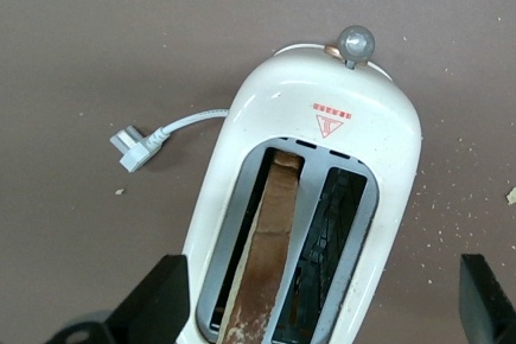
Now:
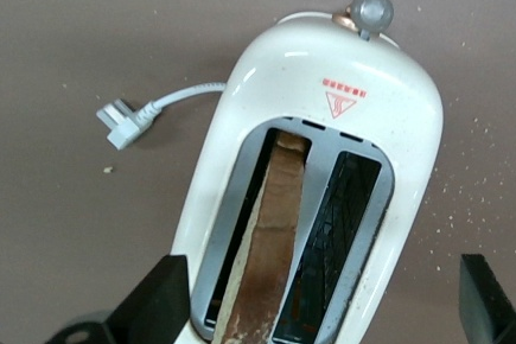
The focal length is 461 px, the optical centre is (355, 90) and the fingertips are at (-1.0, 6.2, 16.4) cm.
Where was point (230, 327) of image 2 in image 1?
[233, 318]
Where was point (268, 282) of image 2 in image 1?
[266, 278]
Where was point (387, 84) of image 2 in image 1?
[370, 107]
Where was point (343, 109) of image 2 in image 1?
[331, 130]
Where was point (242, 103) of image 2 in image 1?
[243, 126]
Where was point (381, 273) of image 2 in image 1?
[369, 277]
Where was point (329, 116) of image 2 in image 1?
[319, 136]
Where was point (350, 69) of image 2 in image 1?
[337, 94]
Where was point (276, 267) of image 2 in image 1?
[273, 265]
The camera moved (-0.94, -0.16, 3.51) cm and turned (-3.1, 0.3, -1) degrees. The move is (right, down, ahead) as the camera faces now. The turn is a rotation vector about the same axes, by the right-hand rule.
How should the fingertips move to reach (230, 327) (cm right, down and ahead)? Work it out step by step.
Match in image 1: (233, 318)
Lens distortion: small
Without the rotation = (233, 318) rotated by (3.1, -0.3, 1) degrees = (230, 286)
Shift in y = 286 − 327 = -41 px
Pixels from centre = 286 − 90 = 196 px
Depth = (focal length × move down − pixels from centre × move ahead) / shift = (461 × (-0.16) − 196 × 3.51) / (-41) = (-73.76 − 687.96) / (-41) = -761.72 / (-41) = 18.6 cm
Right of the camera = (x − centre x) × depth / focal length = (230 − 355) × 18.6 / 461 = -5.0 cm
Down from the camera = (y − centre y) × depth / focal length = (327 − 90) × 18.6 / 461 = 9.6 cm
Offset = (right, down, depth) − fingertips = (-5.0, 9.6, 18.6) − (-1.0, 6.2, 16.4) = (-4.0, 3.4, 2.2) cm
Between the fingers? no
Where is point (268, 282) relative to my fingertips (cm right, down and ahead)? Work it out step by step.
Match in image 1: (266, 278)
Lens distortion: small
Without the rotation = (266, 278) rotated by (3.1, -0.3, 1) degrees = (262, 248)
Shift in y = 248 − 282 = -34 px
Pixels from centre = 248 − 90 = 158 px
Depth = (focal length × move down − pixels from centre × move ahead) / shift = (461 × (-0.16) − 158 × 3.51) / (-34) = (-73.76 − 554.58) / (-34) = -628.34 / (-34) = 18.5 cm
Right of the camera = (x − centre x) × depth / focal length = (268 − 355) × 18.5 / 461 = -3.5 cm
Down from the camera = (y − centre y) × depth / focal length = (282 − 90) × 18.5 / 461 = 7.7 cm
Offset = (right, down, depth) − fingertips = (-3.5, 7.7, 18.5) − (-1.0, 6.2, 16.4) = (-2.5, 1.5, 2.1) cm
Between the fingers? no
